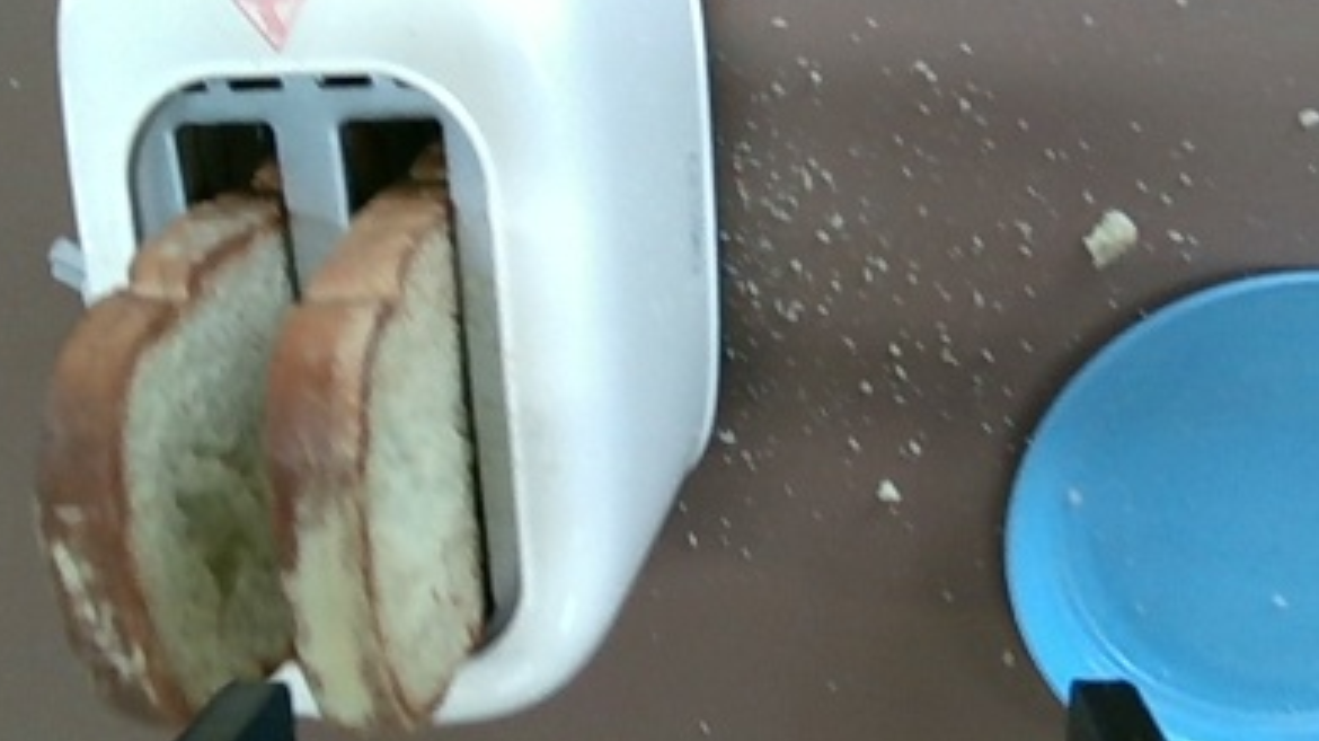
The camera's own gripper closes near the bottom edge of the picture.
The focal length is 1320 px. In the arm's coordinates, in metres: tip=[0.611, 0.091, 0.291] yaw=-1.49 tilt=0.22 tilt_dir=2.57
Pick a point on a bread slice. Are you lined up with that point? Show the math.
Bread slice: pixel (153, 485)
Where the gripper would land: (856, 166)
Gap right in the picture ≈ -0.128 m
Gap up in the picture ≈ -0.018 m
Picture right, in the arm's axes = (cos(yaw), sin(yaw)) = (cos(-1.49), sin(-1.49)) = (0.081, -0.997)
Picture up, in the arm's axes = (-sin(yaw), cos(yaw)) = (0.997, 0.081)
Move = gap right × picture right + gap up × picture up = -0.128 × (0.081, -0.997) + (-0.018) × (0.997, 0.081) = (-0.028, 0.126) m
Goal = tip + move = (0.611, 0.091) + (-0.028, 0.126) = (0.583, 0.217) m
Distance to move = √((-0.028)² + 0.126²) = 0.129 m
Lined up (within 0.02 m)? 0.129 ≥ 0.02, so no
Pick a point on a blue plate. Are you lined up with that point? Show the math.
Blue plate: pixel (1317, 512)
Where the gripper would land: (856, 166)
Gap right in the picture ≈ 0.161 m
Gap up in the picture ≈ -0.120 m
Picture right, in the arm's axes = (cos(yaw), sin(yaw)) = (cos(-1.49), sin(-1.49)) = (0.081, -0.997)
Picture up, in the arm's axes = (-sin(yaw), cos(yaw)) = (0.997, 0.081)
Move = gap right × picture right + gap up × picture up = 0.161 × (0.081, -0.997) + (-0.120) × (0.997, 0.081) = (-0.107, -0.170) m
Goal = tip + move = (0.611, 0.091) + (-0.107, -0.170) = (0.504, -0.079) m
Distance to move = √((-0.107)² + (-0.170)²) = 0.201 m
Lined up (within 0.02 m)? 0.201 ≥ 0.02, so no
